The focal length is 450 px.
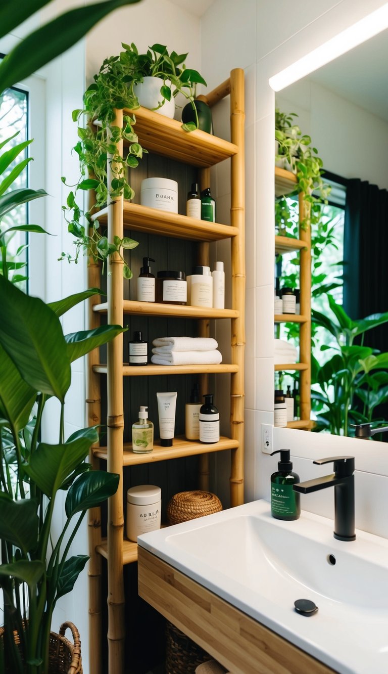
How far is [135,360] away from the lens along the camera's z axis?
132cm

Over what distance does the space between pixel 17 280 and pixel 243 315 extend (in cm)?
75

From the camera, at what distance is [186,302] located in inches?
56.9

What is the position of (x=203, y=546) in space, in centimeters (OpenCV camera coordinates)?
(2, 54, 115)

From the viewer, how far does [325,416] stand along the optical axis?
1.25 m

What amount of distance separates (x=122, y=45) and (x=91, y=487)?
50.2 inches

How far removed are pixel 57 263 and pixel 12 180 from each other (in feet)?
2.11

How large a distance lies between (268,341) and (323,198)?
18.0 inches

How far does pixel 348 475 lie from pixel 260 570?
33 centimetres

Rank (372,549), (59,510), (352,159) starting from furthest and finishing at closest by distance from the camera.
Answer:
(59,510), (352,159), (372,549)

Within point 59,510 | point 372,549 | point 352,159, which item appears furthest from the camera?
point 59,510

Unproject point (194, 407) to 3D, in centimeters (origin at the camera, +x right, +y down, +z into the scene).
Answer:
(0, 23, 148)

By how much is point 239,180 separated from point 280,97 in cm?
27

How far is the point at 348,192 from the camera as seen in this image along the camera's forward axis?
1.22m

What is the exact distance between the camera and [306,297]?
4.37 ft

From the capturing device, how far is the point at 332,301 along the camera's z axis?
126 cm

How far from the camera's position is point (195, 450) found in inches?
53.8

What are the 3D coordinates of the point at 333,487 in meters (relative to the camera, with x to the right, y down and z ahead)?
(0.38, 0.41, 1.24)

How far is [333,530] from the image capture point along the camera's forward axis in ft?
3.74

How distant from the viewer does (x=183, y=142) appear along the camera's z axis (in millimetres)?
1444

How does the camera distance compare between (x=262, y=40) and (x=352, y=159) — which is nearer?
(x=352, y=159)

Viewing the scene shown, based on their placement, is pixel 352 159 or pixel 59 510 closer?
pixel 352 159

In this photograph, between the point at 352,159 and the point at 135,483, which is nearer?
the point at 352,159
